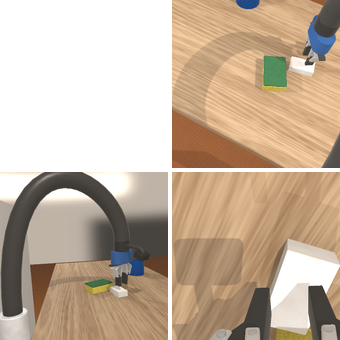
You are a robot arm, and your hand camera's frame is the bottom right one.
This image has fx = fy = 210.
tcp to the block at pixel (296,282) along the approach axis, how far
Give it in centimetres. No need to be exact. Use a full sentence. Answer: Along where the gripper points, the separation between its tips and the block at pixel (296,282) is 2cm.
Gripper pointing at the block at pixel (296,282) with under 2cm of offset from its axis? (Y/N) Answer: Y
